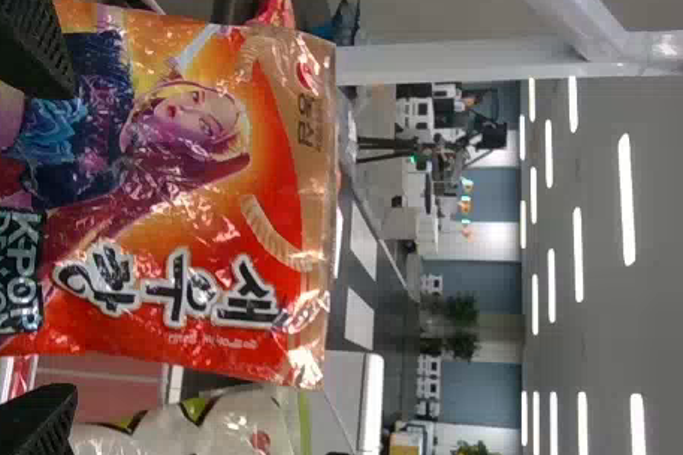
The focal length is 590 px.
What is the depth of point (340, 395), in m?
3.192
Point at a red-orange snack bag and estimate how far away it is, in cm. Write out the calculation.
Location: (145, 219)
Opposite edges: (73, 352), (82, 2)
Apparent size = sqrt((82 - 73)**2 + (352 - 2)**2) = 350 px
Actual size ~ 14.0 cm
Distance from the camera = focal length * actual size / apparent size = 590 * 14.0 / 350 = 23.6 cm
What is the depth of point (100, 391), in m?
0.298
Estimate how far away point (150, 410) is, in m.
0.264
